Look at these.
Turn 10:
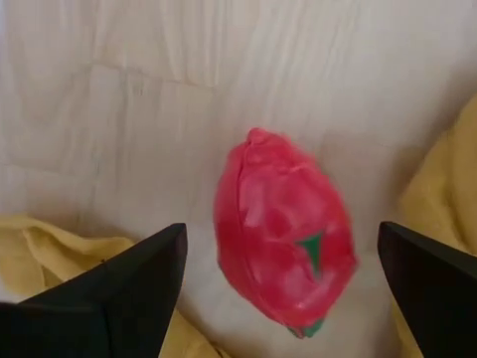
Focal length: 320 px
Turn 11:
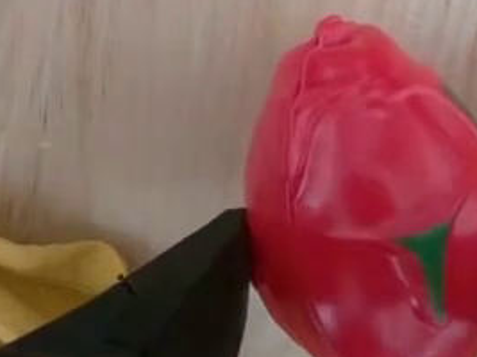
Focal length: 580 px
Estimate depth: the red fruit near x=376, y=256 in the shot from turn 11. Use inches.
3.3 inches, roughly.
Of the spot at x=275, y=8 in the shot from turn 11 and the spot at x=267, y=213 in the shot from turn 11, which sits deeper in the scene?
The spot at x=275, y=8 in the shot from turn 11 is further away.
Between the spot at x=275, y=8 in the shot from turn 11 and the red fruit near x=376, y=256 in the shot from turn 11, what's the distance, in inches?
It's about 2.3 inches.
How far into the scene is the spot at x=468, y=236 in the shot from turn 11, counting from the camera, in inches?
The spot at x=468, y=236 in the shot from turn 11 sits about 3.3 inches away.
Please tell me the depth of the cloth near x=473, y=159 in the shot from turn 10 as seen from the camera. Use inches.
4.4 inches or so.
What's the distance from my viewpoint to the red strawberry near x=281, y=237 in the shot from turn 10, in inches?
Depth: 3.7 inches.
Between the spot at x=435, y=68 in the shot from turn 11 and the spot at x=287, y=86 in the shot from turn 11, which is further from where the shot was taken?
That's the spot at x=435, y=68 in the shot from turn 11.
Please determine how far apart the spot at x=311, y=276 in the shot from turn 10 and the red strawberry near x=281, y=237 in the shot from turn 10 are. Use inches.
Around 0.6 inches, point to point.
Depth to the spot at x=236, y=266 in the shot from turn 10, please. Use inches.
I'd say 4.0 inches.
